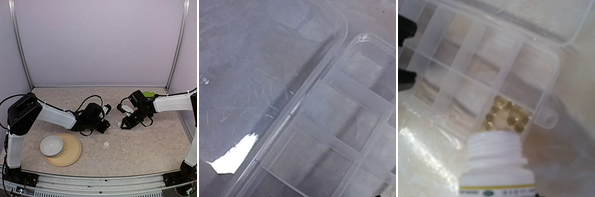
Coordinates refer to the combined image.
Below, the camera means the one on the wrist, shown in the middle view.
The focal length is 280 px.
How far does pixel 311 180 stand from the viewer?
0.12 metres

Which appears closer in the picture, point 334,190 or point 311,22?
point 334,190

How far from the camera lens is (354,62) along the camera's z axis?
141mm

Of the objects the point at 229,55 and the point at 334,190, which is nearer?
the point at 334,190

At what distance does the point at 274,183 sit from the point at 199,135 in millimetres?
42

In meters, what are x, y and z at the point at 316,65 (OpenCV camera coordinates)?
(0.010, -0.016, 0.140)

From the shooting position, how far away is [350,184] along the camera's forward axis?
4.80 inches

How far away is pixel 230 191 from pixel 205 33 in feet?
0.27

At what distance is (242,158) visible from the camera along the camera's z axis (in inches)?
4.98

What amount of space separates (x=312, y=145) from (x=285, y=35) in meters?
0.06

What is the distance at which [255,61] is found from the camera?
0.14 meters

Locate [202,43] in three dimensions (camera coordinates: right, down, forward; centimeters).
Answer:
(-5.2, -2.8, 14.5)

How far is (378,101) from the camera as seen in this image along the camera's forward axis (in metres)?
0.13

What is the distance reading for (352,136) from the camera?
0.423ft

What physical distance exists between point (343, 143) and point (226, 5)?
99mm

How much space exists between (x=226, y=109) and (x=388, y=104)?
7.9 centimetres

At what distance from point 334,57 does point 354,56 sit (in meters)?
0.01

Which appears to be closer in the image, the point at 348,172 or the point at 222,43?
the point at 348,172

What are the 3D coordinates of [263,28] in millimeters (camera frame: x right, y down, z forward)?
(-19, -37, 147)

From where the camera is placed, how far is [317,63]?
0.461 feet

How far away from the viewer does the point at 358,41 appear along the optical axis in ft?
0.47
